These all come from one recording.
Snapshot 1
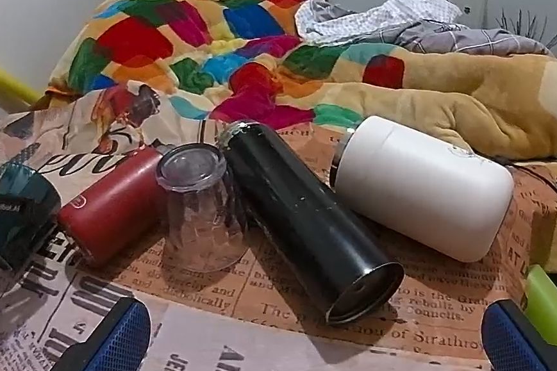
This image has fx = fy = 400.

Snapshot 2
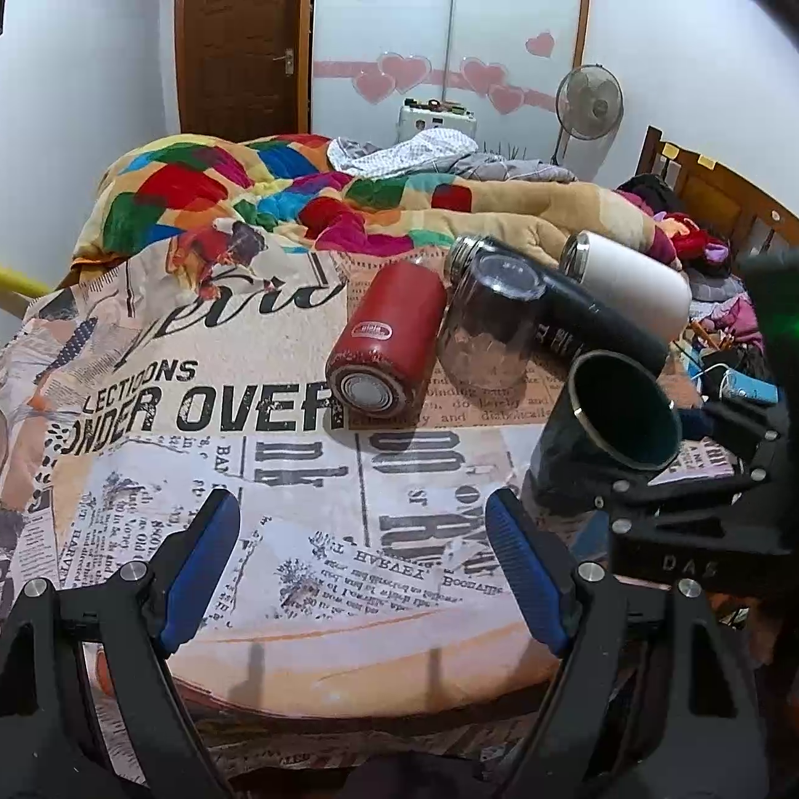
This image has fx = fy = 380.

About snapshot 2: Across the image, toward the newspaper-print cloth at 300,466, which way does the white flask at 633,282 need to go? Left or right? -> Left
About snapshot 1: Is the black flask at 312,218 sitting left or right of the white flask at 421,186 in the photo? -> Left
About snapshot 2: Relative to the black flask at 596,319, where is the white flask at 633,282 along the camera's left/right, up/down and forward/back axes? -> Right by 7 cm, up by 5 cm, forward by 2 cm
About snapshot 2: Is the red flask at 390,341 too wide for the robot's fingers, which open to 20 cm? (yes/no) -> No
